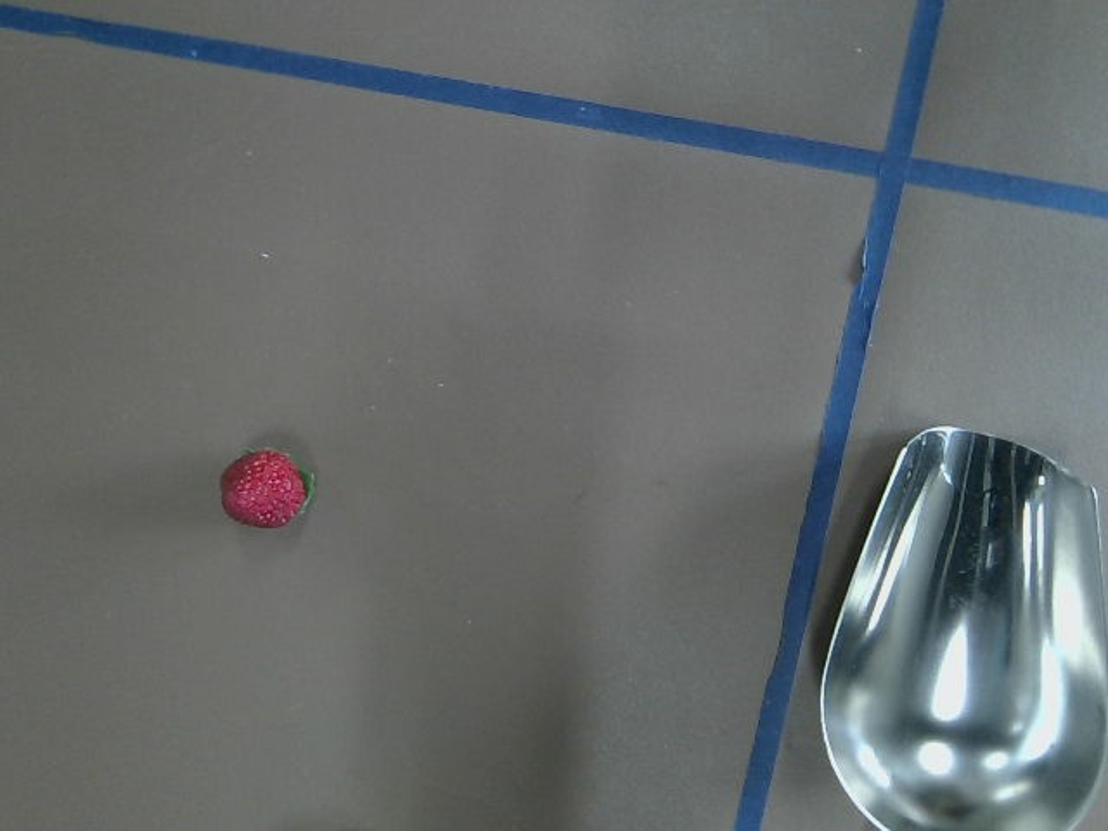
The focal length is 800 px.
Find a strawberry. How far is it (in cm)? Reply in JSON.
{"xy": [264, 485], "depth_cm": 31.0}
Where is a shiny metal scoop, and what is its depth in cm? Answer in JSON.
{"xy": [963, 696], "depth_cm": 29.1}
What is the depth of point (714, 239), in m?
0.315
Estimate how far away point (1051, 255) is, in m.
0.305
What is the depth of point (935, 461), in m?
0.302
